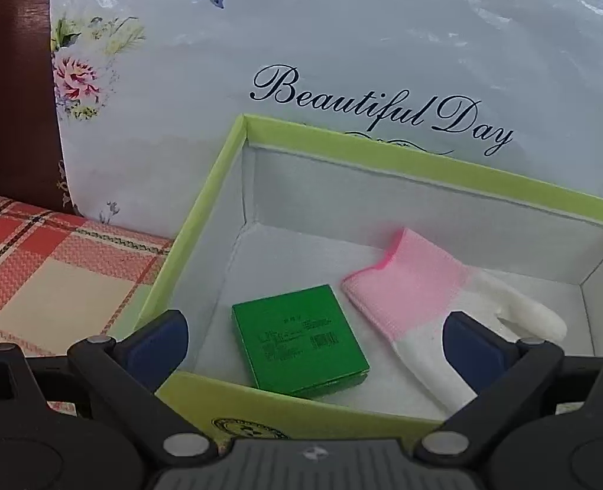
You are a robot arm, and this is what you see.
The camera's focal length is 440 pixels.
The estimated distance from the surface at (x=296, y=227) to the pink-and-white glove @ (x=430, y=303) is 10.6 centimeters.
The distance from the green packet @ (x=299, y=340) to the open box @ (x=424, y=167) is 13.1 centimeters.
From the viewpoint of this photo, the green packet @ (x=299, y=340) is 23.6 centimeters away.
Seen from the camera, the open box @ (x=424, y=167) lies at a depth of 26.7 centimeters.
In camera coordinates, the surface at (x=567, y=74) has a depth of 23.0 centimeters.
The distance between the lens and the pink-and-white glove @ (x=430, y=303) is 27.3 centimeters.
The surface at (x=91, y=83) appears at a camera distance of 27.4 centimeters.
Measured from the camera, the surface at (x=142, y=140) is 29.8 centimeters away.
